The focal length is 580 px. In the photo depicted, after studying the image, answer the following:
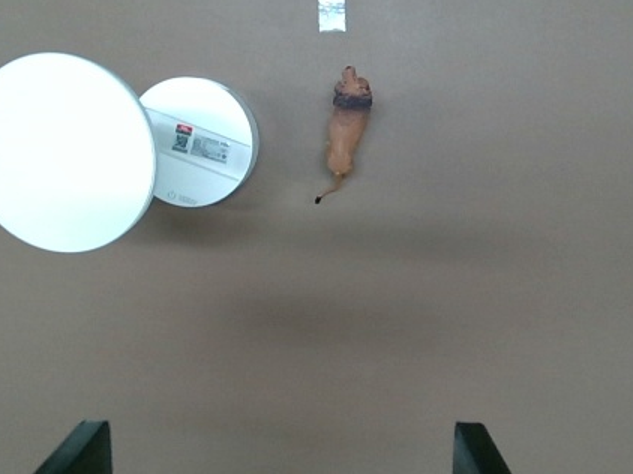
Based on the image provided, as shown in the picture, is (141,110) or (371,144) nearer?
(141,110)

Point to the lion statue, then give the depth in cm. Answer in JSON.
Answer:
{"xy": [350, 134], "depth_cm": 50.0}

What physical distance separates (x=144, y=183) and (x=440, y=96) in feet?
1.01

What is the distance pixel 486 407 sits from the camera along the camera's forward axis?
607 mm

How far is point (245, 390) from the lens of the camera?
0.62 meters

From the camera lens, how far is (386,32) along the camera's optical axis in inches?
20.74

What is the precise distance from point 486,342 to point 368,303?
127 mm

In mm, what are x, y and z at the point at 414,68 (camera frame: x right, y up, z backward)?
(91, 157, -533)

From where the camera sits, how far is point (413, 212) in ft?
1.85

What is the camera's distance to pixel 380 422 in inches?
24.31

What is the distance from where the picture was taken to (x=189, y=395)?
622 mm

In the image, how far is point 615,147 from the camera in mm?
539

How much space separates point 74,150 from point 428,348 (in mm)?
397

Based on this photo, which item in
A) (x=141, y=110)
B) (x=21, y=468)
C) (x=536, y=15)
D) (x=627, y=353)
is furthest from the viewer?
(x=21, y=468)

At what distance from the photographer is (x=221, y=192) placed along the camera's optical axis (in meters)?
0.54

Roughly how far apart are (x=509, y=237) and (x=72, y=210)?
39.8 cm

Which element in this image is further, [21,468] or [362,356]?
[21,468]

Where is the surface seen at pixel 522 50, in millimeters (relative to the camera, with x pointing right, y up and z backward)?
(189, 171, -524)
